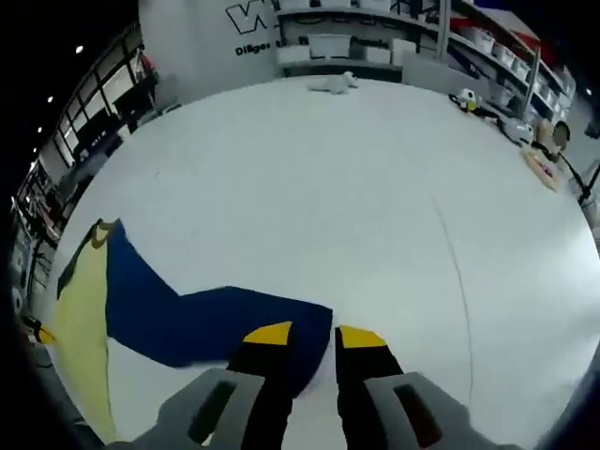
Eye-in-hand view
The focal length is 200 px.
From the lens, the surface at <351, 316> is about 6.5 in away.
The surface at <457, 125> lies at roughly 15.0 in from the camera.
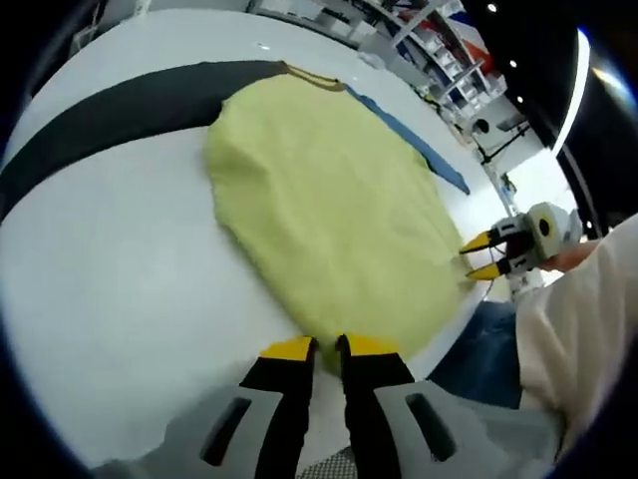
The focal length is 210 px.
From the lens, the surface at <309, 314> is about 5.0 in away.
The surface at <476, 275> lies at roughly 9.0 in from the camera.
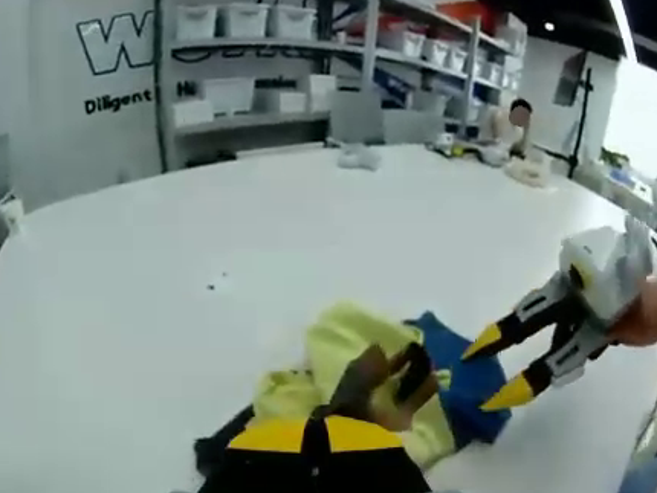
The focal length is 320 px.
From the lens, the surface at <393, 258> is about 22.1 in away.
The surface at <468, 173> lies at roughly 44.2 in from the camera.
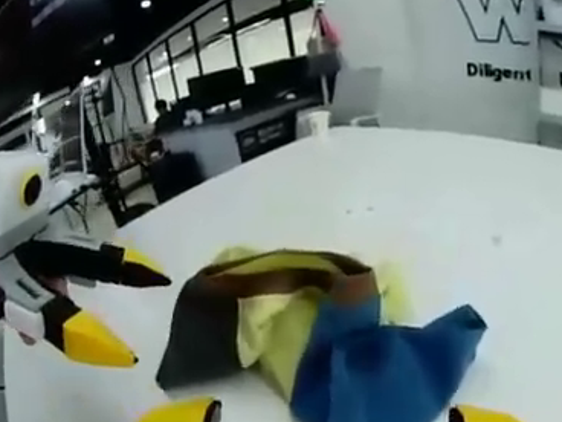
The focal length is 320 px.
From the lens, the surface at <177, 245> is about 21.3 in away.
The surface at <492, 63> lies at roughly 74.2 in from the camera.
